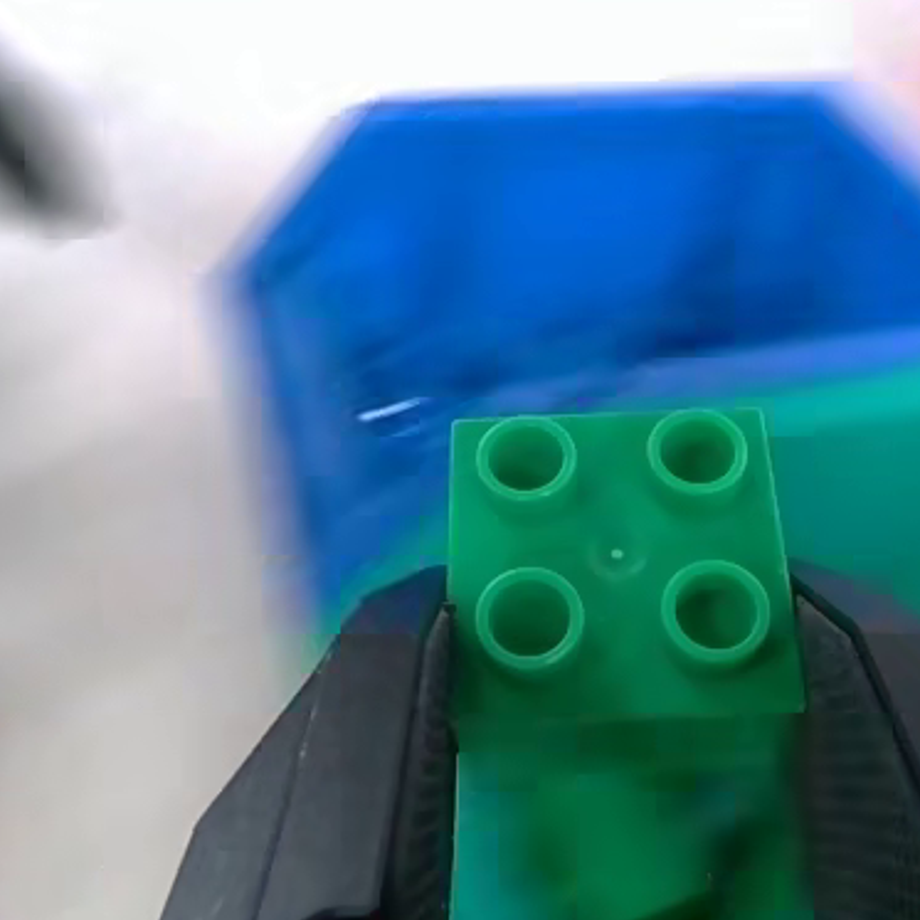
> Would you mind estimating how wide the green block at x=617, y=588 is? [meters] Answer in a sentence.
A grasp on the green block at x=617, y=588 requires a jaw opening of about 0.031 m.
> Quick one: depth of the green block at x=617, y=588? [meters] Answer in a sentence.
In camera coordinates, the green block at x=617, y=588 has a depth of 0.089 m.
